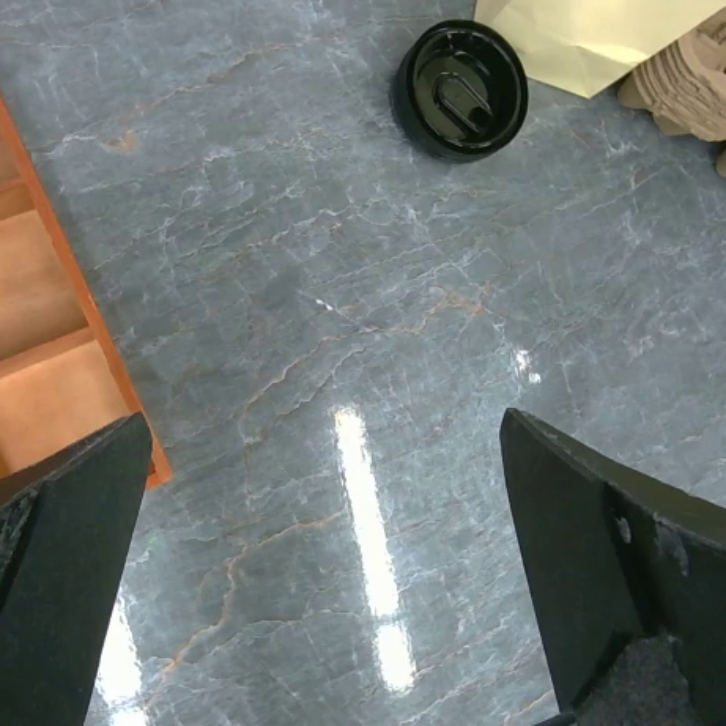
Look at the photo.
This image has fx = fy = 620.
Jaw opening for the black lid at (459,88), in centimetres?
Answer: About 8.8 centimetres
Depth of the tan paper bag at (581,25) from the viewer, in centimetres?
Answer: About 39.4 centimetres
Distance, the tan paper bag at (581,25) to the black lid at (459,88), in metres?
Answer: About 0.084 metres
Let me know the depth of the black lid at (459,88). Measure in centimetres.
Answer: About 42.1 centimetres
